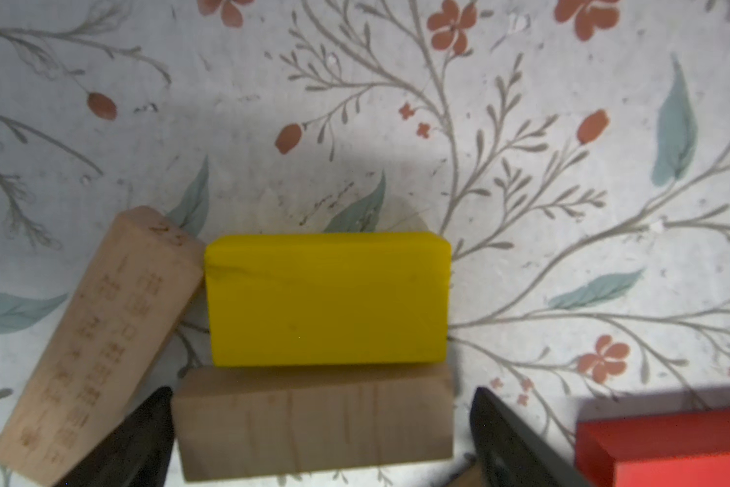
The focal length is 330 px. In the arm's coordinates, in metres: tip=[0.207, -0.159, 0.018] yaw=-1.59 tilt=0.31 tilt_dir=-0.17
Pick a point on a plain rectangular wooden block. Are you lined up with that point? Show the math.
Plain rectangular wooden block: at (312, 434)
Where the gripper would land: (321, 404)
Offset right in the image ≈ -0.003 m
Offset up in the image ≈ -0.002 m
Image right, in the arm's axes = (cos(yaw), sin(yaw)) = (cos(-1.59), sin(-1.59)) = (-0.019, -1.000)
Image up, in the arm's axes = (-sin(yaw), cos(yaw)) = (1.000, -0.019)
Move = offset right × image right + offset up × image up = -0.003 × (-0.019, -1.000) + (-0.002) × (1.000, -0.019) = (-0.002, 0.003) m
New position = tip + move = (0.207, -0.159) + (-0.002, 0.003) = (0.205, -0.156) m
Length of the move = √((-0.002)² + 0.003²) = 0.004 m
Lined up (within 0.02 m)? 0.004 < 0.02, so yes
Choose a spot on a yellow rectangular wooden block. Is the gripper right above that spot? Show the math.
Yellow rectangular wooden block: at (328, 299)
Where the gripper would land: (321, 404)
Offset right in the image ≈ 0.001 m
Offset up in the image ≈ 0.033 m
Image right, in the arm's axes = (cos(yaw), sin(yaw)) = (cos(-1.59), sin(-1.59)) = (-0.019, -1.000)
Image up, in the arm's axes = (-sin(yaw), cos(yaw)) = (1.000, -0.019)
Move = offset right × image right + offset up × image up = 0.001 × (-0.019, -1.000) + 0.033 × (1.000, -0.019) = (0.033, -0.002) m
New position = tip + move = (0.207, -0.159) + (0.033, -0.002) = (0.240, -0.161) m
Length of the move = √(0.033² + (-0.002)²) = 0.033 m
Lined up (within 0.02 m)? 0.033 ≥ 0.02, so no
